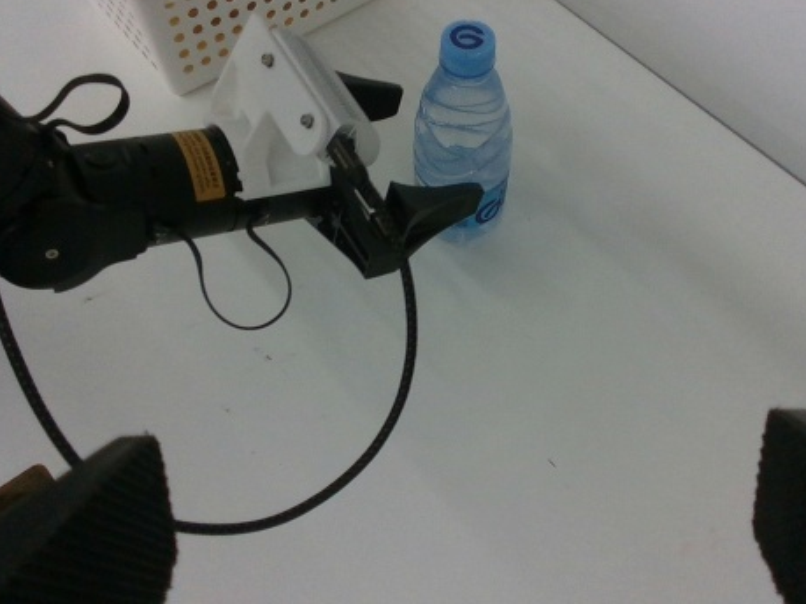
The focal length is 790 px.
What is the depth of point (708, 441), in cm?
49.9
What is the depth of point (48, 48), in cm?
65.8
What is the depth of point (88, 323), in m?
0.527
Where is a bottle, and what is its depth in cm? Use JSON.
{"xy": [464, 132], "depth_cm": 48.6}
